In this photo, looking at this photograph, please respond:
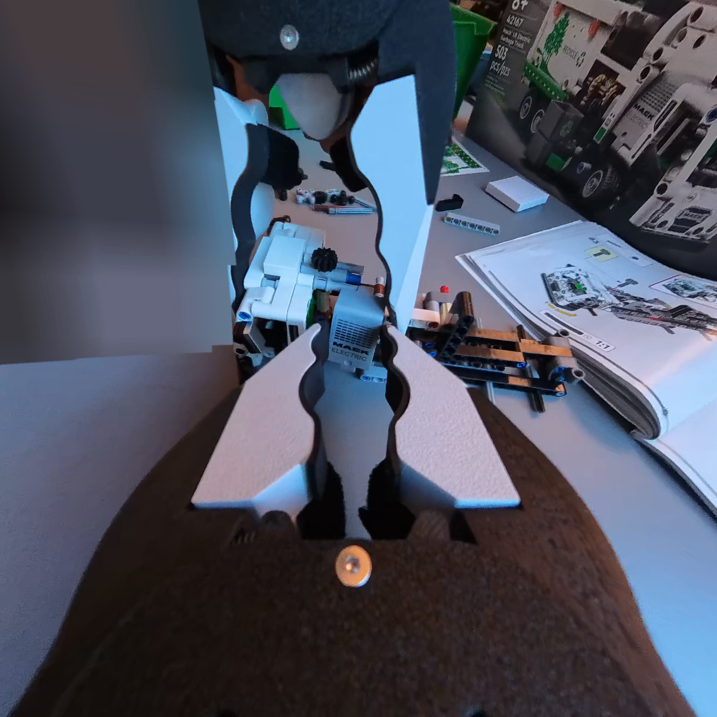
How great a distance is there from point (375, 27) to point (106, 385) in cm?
21.2

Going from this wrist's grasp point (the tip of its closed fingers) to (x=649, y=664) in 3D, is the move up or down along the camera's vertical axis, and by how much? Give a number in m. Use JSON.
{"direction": "down", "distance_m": 0.059}

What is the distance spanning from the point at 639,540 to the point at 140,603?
8.59 inches

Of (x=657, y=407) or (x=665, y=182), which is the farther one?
(x=665, y=182)

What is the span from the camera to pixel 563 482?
2.63 inches

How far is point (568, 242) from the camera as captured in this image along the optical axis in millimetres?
299

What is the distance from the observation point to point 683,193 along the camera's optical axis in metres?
0.261

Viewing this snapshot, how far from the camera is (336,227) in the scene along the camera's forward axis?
0.283m

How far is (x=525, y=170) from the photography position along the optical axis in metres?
0.373

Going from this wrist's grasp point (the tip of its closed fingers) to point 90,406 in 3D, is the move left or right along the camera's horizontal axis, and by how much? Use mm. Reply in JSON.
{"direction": "left", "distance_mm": 151}

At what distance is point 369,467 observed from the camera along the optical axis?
165mm

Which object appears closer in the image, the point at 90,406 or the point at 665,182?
the point at 90,406

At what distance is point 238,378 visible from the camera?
0.188 meters

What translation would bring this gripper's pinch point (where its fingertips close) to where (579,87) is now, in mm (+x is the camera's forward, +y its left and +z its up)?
(148, -221, 255)

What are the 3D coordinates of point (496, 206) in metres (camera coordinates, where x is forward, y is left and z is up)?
(0.330, -0.152, 0.167)

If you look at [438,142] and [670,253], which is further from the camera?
[670,253]

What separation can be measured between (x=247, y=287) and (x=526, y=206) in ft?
1.065

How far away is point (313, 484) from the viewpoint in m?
0.072

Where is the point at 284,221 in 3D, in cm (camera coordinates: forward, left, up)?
(27.6, 6.8, 12.6)

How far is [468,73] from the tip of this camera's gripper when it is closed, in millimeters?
476

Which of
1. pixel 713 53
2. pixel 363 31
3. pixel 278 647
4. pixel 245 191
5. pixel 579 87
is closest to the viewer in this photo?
pixel 278 647

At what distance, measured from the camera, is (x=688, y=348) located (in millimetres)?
201

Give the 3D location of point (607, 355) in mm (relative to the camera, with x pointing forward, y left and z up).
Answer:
(198, -164, 2)

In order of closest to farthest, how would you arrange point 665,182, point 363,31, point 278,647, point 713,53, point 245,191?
1. point 278,647
2. point 363,31
3. point 245,191
4. point 713,53
5. point 665,182

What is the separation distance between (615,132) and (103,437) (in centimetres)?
47.8

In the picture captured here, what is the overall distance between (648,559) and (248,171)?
0.264 meters

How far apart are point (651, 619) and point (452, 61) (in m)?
0.244
